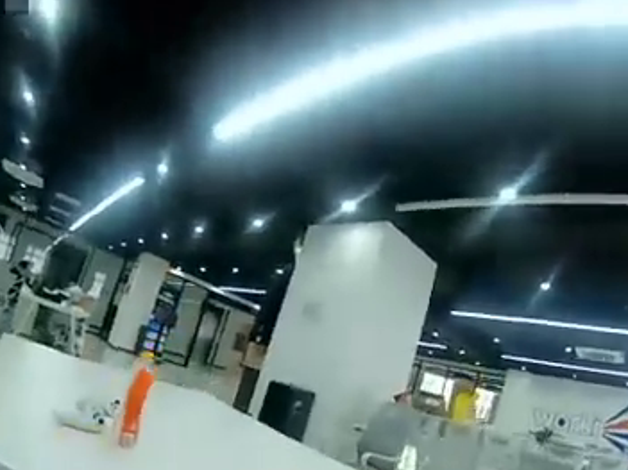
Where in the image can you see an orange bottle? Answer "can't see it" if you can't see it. (x=135, y=402)
